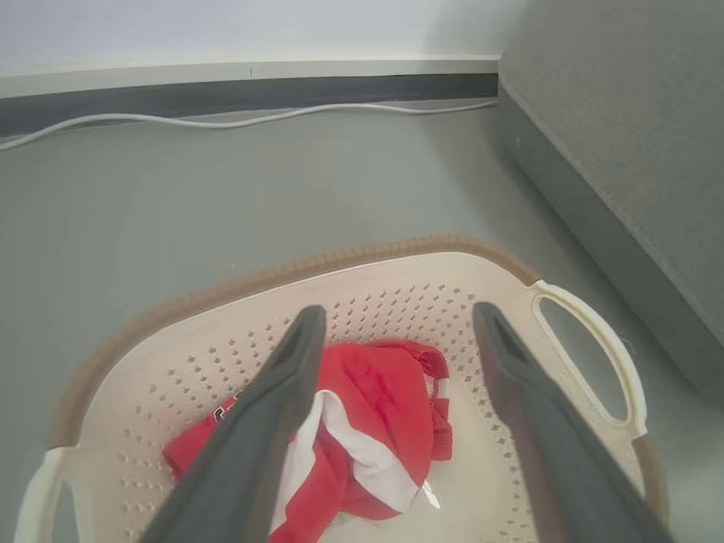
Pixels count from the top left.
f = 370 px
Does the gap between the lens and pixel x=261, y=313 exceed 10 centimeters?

yep

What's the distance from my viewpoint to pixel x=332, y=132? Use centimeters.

around 58.8 centimeters

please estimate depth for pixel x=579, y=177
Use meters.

around 0.400 meters

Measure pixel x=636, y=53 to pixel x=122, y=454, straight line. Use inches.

around 20.4 inches

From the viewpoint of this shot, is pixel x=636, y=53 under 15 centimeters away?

nope

